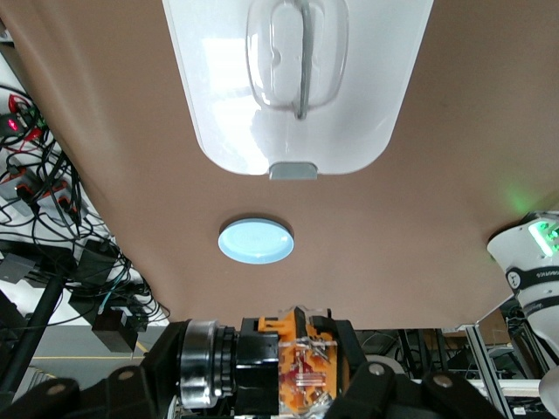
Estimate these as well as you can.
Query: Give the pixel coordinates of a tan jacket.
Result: This image doesn't seem to have a tan jacket in it.
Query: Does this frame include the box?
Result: yes
